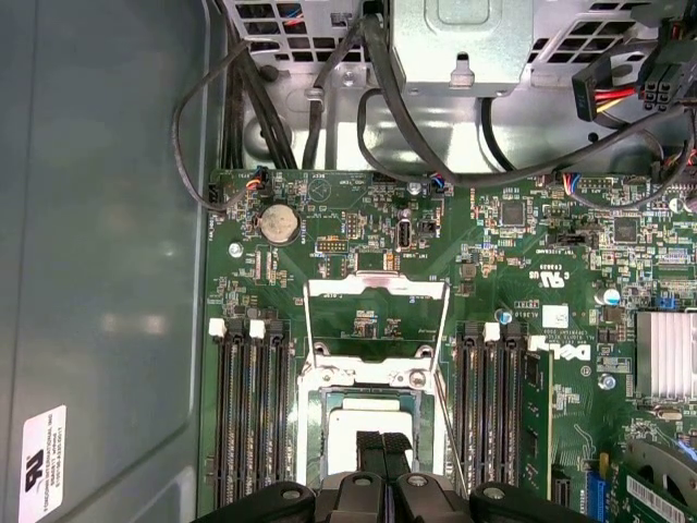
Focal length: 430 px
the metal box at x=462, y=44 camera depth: 0.148 metres
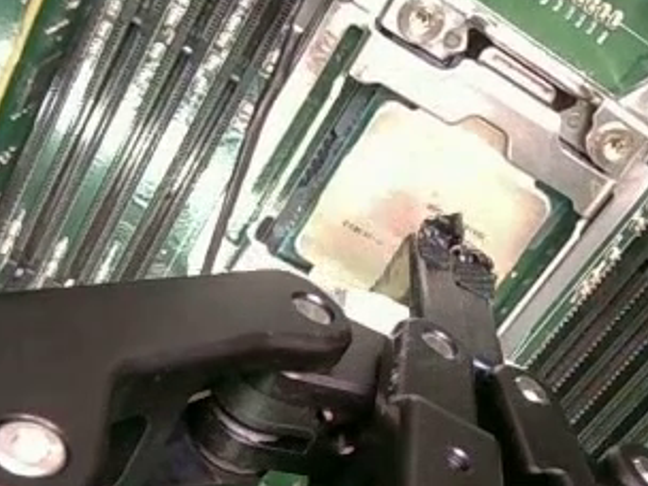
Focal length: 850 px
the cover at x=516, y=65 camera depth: 0.165 metres
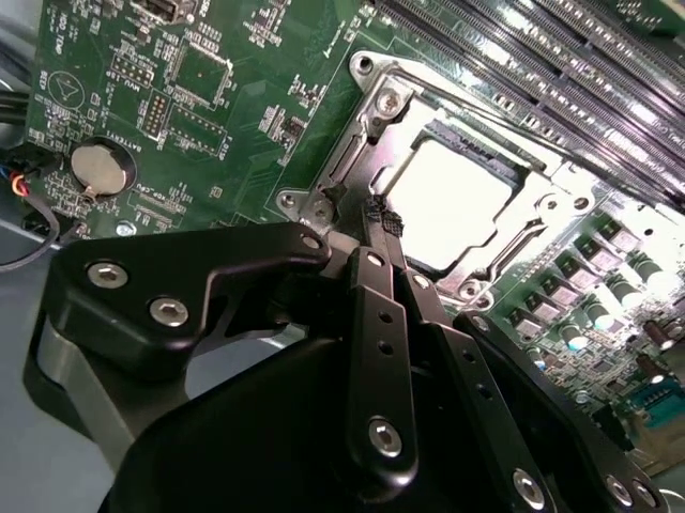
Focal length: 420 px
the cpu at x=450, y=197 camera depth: 0.150 metres
